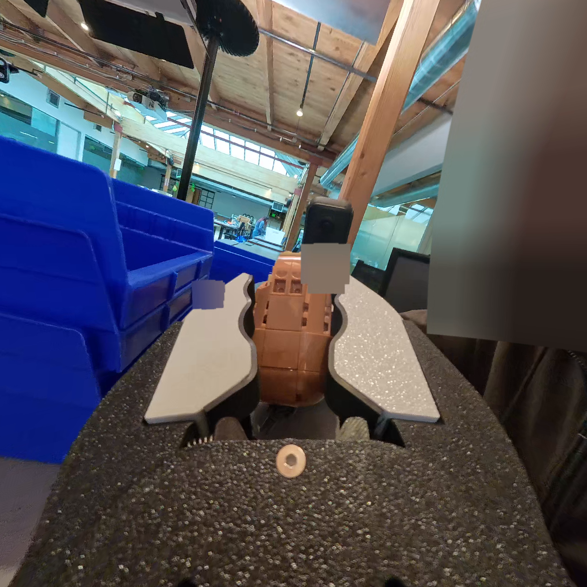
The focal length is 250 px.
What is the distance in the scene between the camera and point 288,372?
0.104m

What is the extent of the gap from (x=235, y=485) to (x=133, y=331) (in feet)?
0.433

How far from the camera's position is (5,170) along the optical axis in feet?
0.342

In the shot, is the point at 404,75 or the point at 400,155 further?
the point at 400,155

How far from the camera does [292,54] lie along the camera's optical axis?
3.513 metres

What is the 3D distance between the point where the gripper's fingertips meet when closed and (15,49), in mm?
7872

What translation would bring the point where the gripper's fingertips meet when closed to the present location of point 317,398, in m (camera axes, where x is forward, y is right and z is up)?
(-0.038, 0.011, -0.055)

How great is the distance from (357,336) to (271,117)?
20.024 ft

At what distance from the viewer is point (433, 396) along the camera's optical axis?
66mm

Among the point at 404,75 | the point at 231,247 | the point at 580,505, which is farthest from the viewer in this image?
the point at 404,75

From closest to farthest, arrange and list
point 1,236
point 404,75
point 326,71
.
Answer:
1. point 1,236
2. point 404,75
3. point 326,71

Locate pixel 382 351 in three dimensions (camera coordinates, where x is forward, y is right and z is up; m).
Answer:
(0.079, 0.029, -0.019)

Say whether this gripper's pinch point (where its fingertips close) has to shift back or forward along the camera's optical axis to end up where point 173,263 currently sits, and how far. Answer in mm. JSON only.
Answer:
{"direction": "forward", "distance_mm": 56}

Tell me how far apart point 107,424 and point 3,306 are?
119mm

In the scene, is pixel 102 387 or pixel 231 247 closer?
pixel 102 387

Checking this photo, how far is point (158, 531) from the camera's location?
0.135 ft

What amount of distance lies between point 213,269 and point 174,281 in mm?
598

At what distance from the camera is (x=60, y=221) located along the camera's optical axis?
112 mm

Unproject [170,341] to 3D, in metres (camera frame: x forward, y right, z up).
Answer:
(0.083, -0.042, -0.016)

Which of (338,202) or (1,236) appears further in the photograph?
(338,202)

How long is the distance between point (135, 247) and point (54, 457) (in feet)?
0.737

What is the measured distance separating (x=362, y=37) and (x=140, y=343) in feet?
7.646

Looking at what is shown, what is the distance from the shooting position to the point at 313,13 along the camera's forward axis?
157.7cm

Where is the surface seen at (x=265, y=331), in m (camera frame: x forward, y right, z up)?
(0.111, -0.013, -0.017)

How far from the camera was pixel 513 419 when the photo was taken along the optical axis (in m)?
0.284

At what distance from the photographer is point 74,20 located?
402.2cm

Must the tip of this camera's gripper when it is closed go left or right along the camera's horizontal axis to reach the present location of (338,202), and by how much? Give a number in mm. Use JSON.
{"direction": "right", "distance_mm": 44}
